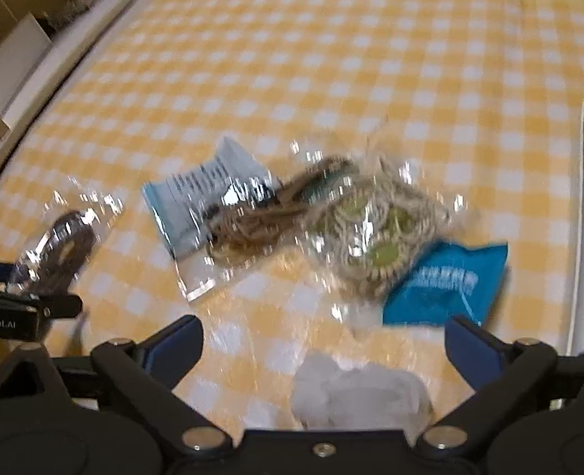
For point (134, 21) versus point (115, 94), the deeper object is point (134, 21).
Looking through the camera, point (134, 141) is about 0.37 m away.
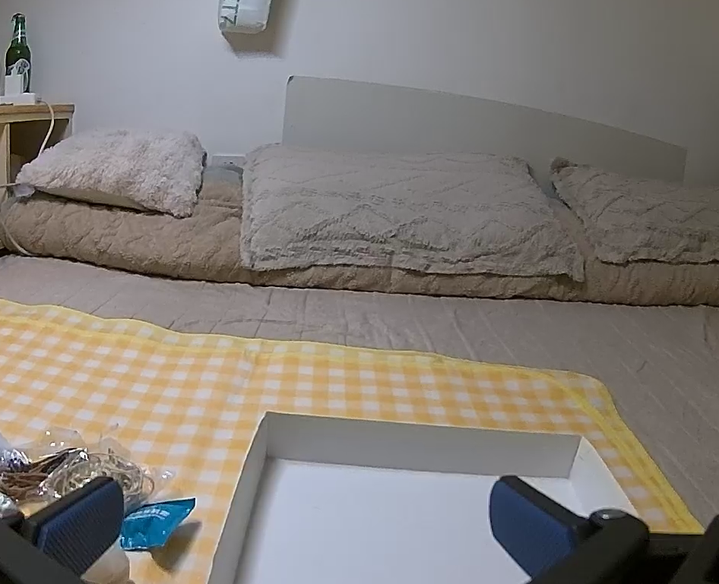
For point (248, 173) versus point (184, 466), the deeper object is point (248, 173).
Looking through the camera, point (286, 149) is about 1.26 m away.
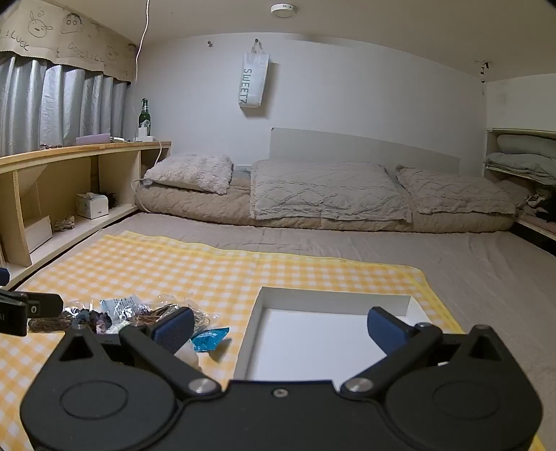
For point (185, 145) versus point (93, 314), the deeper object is point (185, 145).
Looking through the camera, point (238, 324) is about 0.46 m away.
